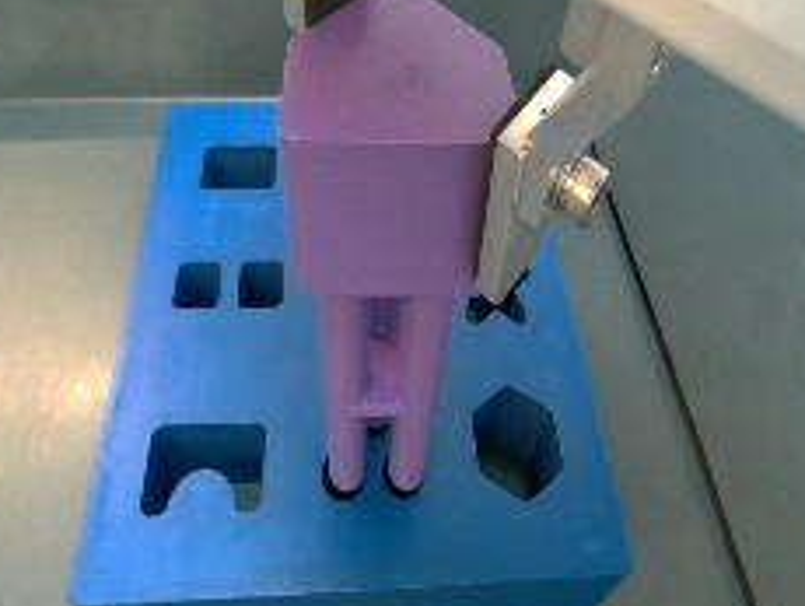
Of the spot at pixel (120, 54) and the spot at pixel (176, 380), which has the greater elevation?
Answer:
spot at pixel (176, 380)
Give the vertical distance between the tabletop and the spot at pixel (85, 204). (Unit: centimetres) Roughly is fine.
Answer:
0
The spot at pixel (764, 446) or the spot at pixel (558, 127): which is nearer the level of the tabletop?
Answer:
spot at pixel (764, 446)
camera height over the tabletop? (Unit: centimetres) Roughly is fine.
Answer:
27
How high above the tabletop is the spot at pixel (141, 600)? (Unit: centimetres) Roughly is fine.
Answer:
5
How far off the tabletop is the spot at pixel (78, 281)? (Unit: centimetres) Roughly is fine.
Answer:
0
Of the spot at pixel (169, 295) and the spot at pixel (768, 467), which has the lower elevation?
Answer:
spot at pixel (768, 467)
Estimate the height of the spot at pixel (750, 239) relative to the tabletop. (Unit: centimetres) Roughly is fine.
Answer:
6
